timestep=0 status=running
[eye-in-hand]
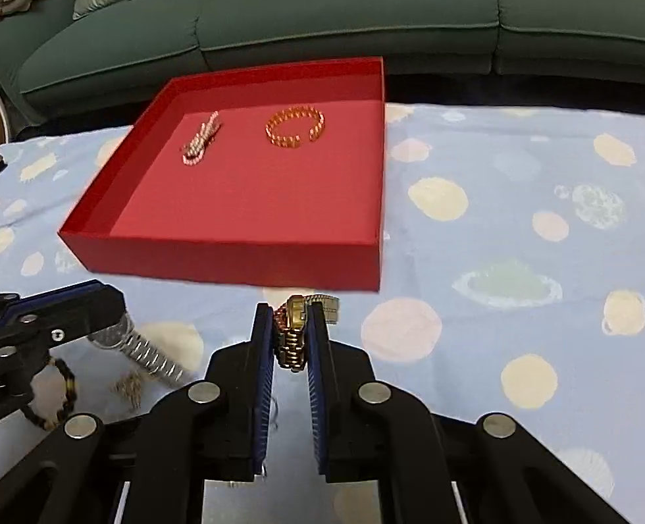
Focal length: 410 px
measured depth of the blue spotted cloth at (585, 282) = 231 mm.
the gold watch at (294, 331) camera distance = 120 mm.
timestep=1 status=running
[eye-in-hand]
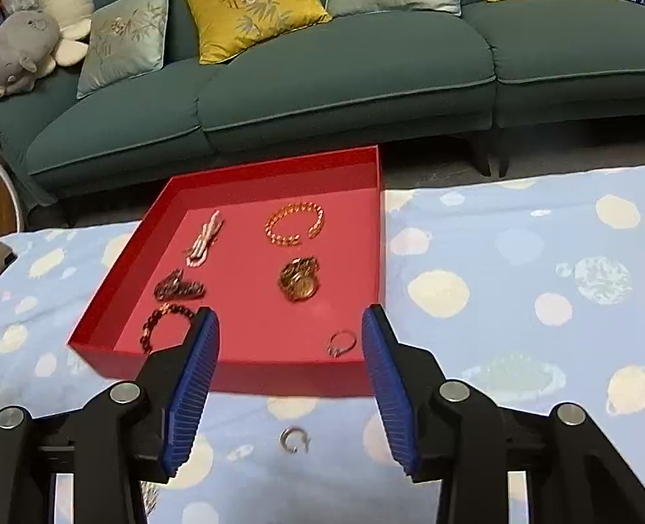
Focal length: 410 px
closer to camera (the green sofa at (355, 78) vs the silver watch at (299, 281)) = The silver watch.
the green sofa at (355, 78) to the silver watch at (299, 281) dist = 631 mm.
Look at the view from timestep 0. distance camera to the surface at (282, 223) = 304 mm.
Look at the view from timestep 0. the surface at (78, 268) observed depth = 305 mm.
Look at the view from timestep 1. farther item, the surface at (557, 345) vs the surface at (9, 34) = The surface at (9, 34).
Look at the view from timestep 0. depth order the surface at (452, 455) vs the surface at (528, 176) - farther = The surface at (528, 176).
